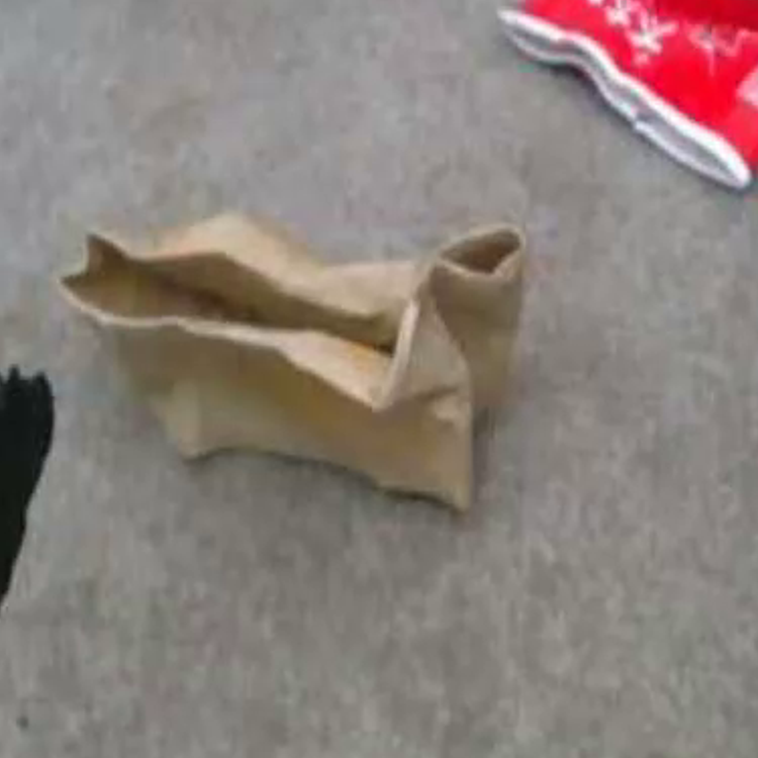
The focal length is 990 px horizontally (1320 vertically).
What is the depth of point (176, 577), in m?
0.394
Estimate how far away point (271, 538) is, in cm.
39.7
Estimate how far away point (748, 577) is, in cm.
35.7
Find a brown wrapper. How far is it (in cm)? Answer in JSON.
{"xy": [310, 354], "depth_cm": 35.2}
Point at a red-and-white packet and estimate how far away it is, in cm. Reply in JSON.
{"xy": [666, 39], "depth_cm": 52.3}
